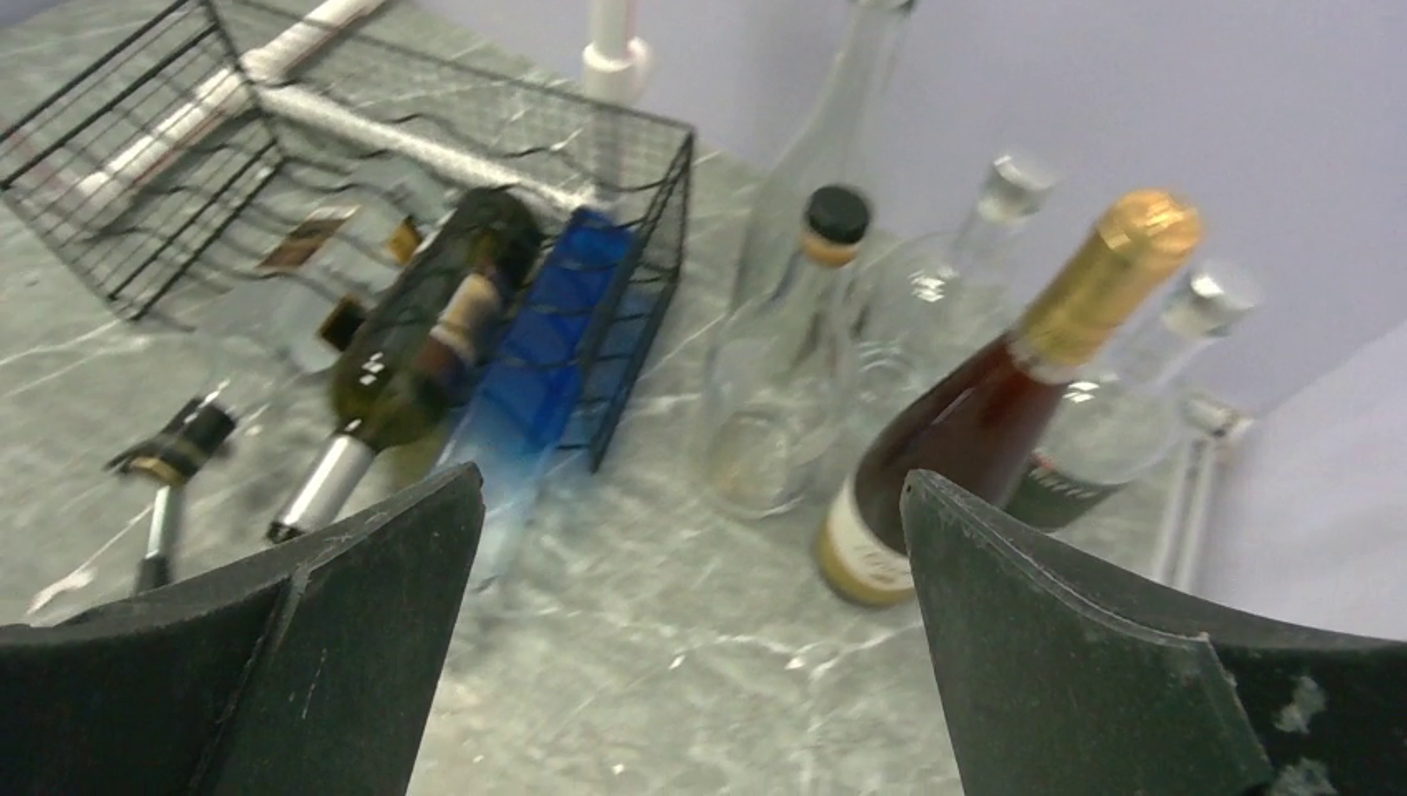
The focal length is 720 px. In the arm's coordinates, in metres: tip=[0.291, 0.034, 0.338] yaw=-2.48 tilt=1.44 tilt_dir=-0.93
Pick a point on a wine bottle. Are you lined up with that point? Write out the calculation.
Wine bottle: pixel (964, 435)
Going straight down, the gripper lands at: (641, 725)
Error right in the image ≈ 0.133 m
Error up in the image ≈ 0.093 m
Image right, in the arm's axes = (cos(yaw), sin(yaw)) = (cos(-2.48), sin(-2.48)) = (-0.789, -0.614)
Image up, in the arm's axes = (-sin(yaw), cos(yaw)) = (0.614, -0.789)
Move = error right × image right + error up × image up = 0.133 × (-0.789, -0.614) + 0.093 × (0.614, -0.789) = (-0.048, -0.155) m
Goal = tip + move = (0.291, 0.034) + (-0.048, -0.155) = (0.243, -0.121) m
Length of the move = √((-0.048)² + (-0.155)²) = 0.162 m
Lined up (within 0.02 m)? 0.162 ≥ 0.02, so no
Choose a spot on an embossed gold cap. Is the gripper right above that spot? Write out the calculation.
Embossed gold cap: pixel (1145, 236)
Going straight down, the gripper lands at: (641, 725)
Error right in the image ≈ 0.140 m
Error up in the image ≈ 0.095 m
Image right, in the arm's axes = (cos(yaw), sin(yaw)) = (cos(-2.48), sin(-2.48)) = (-0.789, -0.614)
Image up, in the arm's axes = (-sin(yaw), cos(yaw)) = (0.614, -0.789)
Move = error right × image right + error up × image up = 0.140 × (-0.789, -0.614) + 0.095 × (0.614, -0.789) = (-0.052, -0.161) m
Goal = tip + move = (0.291, 0.034) + (-0.052, -0.161) = (0.239, -0.127) m
Length of the move = √((-0.052)² + (-0.161)²) = 0.169 m
Lined up (within 0.02 m)? 0.169 ≥ 0.02, so no
